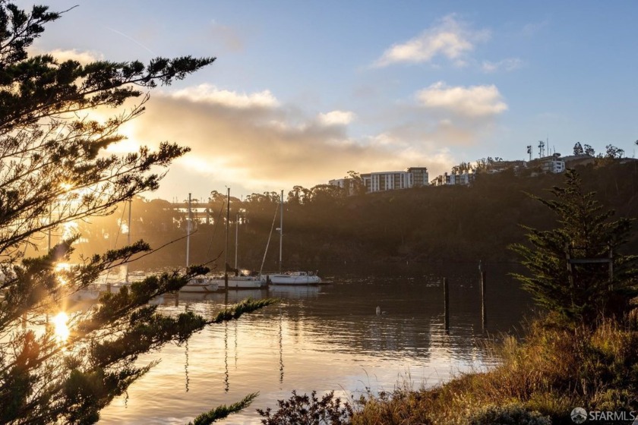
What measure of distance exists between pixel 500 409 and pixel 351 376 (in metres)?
14.0

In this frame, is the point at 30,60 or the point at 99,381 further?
the point at 30,60

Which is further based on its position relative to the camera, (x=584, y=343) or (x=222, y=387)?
(x=222, y=387)

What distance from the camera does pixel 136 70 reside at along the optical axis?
37.2ft

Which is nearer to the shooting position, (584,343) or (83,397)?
(83,397)

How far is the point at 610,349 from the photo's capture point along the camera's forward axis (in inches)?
491

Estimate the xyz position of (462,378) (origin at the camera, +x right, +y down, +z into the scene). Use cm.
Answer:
(421, 488, 1647)

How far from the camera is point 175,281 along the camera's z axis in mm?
10766

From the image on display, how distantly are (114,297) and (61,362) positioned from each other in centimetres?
186

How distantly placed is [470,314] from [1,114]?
39.1m

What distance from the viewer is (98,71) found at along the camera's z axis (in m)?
11.0

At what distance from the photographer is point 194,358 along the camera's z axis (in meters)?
26.2

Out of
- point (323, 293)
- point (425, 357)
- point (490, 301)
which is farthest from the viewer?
point (323, 293)

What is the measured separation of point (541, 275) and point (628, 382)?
254 inches

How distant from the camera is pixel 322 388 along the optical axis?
1991cm

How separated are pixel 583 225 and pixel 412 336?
1678 cm

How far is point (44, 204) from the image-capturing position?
10672 millimetres

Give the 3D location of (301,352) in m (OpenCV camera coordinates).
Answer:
(-0.89, 6.97, 27.89)

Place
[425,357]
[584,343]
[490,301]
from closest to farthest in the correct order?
[584,343], [425,357], [490,301]

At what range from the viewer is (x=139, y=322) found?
34.0 feet

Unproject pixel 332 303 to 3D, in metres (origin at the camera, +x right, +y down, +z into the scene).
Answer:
(1.23, 8.45, 51.75)

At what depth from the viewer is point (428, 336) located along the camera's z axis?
1276 inches

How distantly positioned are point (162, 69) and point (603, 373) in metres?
10.8
